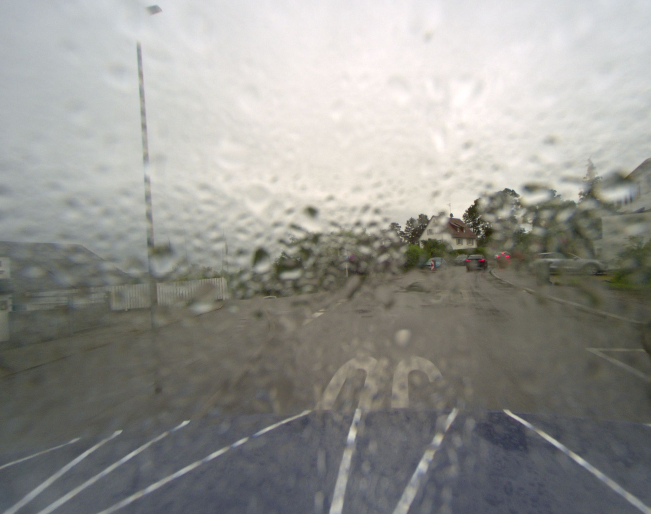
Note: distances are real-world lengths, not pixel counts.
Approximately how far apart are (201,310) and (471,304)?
34.0 ft

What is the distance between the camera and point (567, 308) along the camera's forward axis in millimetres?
7675

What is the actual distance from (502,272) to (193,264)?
929 inches

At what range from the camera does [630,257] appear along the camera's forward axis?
31.0 ft

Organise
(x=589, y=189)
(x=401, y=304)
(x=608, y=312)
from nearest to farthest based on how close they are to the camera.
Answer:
1. (x=608, y=312)
2. (x=401, y=304)
3. (x=589, y=189)

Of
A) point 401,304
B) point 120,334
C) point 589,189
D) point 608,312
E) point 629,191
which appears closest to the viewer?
point 608,312

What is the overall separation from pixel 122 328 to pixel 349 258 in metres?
14.4

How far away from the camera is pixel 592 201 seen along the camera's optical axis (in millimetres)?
24130

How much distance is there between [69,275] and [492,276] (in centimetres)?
2661

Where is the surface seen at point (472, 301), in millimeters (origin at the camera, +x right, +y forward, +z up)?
(5538, 10107, -1652)

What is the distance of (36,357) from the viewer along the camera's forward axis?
6.97m

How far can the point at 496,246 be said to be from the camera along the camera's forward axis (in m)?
71.3

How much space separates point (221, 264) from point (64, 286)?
7.71 m

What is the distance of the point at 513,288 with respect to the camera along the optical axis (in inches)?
521

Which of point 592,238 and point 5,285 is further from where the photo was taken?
point 592,238

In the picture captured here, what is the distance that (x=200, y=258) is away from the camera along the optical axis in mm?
13921

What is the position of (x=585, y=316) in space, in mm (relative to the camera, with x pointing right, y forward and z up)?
(6682, 6561, -1534)

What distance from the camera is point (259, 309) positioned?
11500mm

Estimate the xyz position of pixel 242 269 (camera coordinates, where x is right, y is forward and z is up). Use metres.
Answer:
(-8.15, 30.66, -1.30)

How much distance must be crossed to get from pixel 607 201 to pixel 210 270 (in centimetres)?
3315

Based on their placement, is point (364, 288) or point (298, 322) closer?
point (298, 322)

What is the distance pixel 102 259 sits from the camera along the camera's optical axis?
20529 mm

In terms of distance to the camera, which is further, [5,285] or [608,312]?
[5,285]
